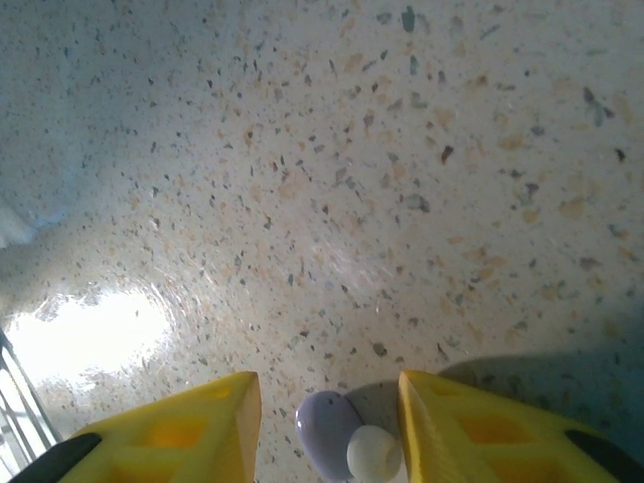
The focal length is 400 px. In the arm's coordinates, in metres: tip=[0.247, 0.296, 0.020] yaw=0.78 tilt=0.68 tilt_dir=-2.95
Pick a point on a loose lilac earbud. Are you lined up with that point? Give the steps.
Loose lilac earbud: pixel (324, 435)
Going straight down, the gripper lands at: (351, 375)
Error right in the picture ≈ -0.002 m
Error up in the picture ≈ -0.012 m
Picture right, in the arm's axes = (cos(yaw), sin(yaw)) = (cos(0.78), sin(0.78)) = (0.711, 0.703)
Picture up, in the arm's axes = (-sin(yaw), cos(yaw)) = (-0.703, 0.711)
Move = error right × picture right + error up × picture up = -0.002 × (0.711, 0.703) + (-0.012) × (-0.703, 0.711) = (0.007, -0.010) m
Target = tip + move = (0.247, 0.296) + (0.007, -0.010) = (0.254, 0.286) m
Length of the move = √(0.007² + (-0.010)²) = 0.012 m
Lined up (within 0.02 m)? 0.012 < 0.02, so yes
